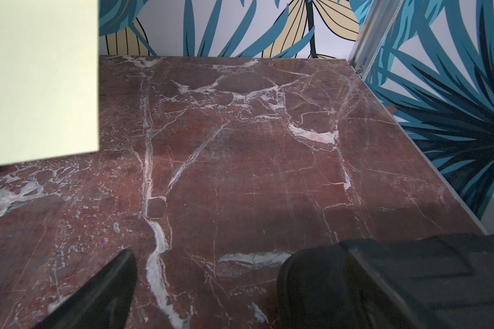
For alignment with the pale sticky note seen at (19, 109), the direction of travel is left.
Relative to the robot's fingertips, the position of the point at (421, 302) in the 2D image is lower.
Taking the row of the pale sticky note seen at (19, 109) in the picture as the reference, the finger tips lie below it.
